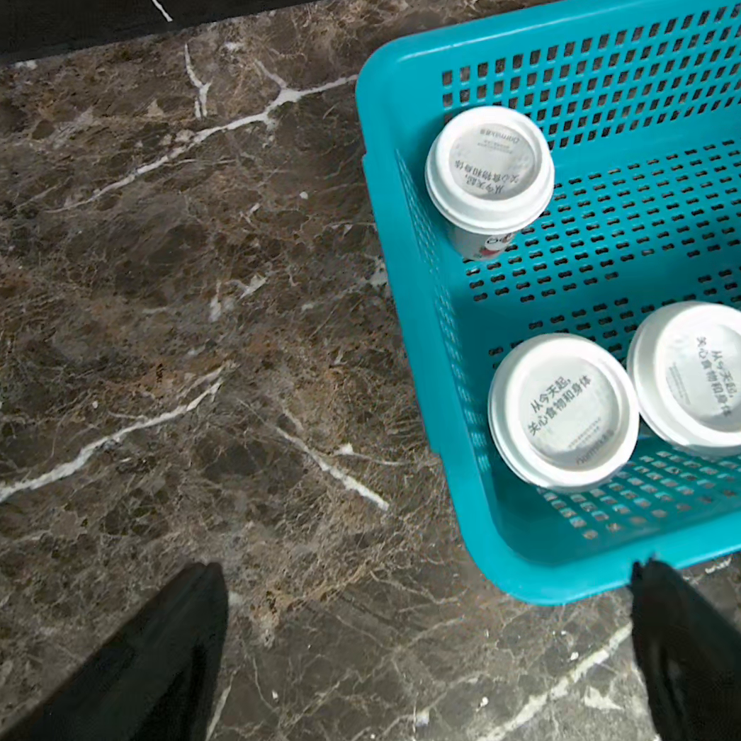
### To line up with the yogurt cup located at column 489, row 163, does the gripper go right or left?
Right

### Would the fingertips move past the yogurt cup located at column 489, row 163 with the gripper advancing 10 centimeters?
No

